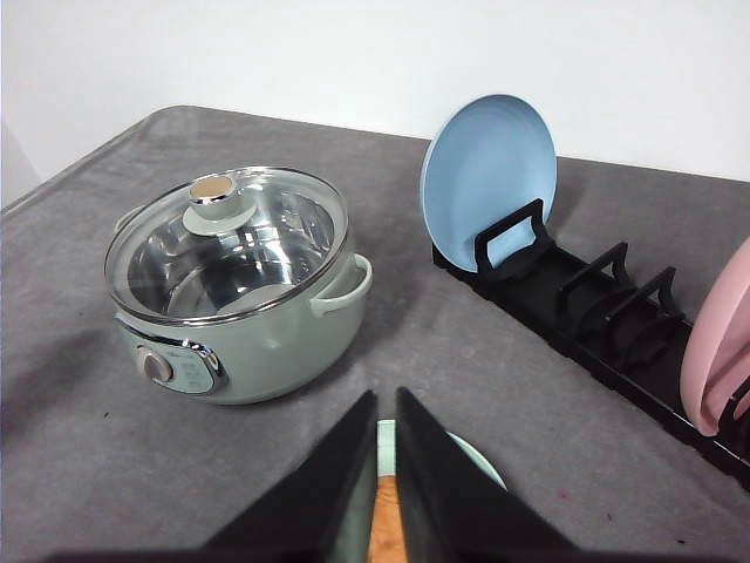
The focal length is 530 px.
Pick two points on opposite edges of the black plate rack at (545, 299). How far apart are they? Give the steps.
Real span ≈ 11.9 cm
Opposite edges: (589, 371), (661, 271)
Apparent span = √((661 - 589)² + (371 - 271)²) = 123 px
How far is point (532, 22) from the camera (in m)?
0.729
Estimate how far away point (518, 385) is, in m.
0.529
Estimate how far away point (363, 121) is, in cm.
94.7
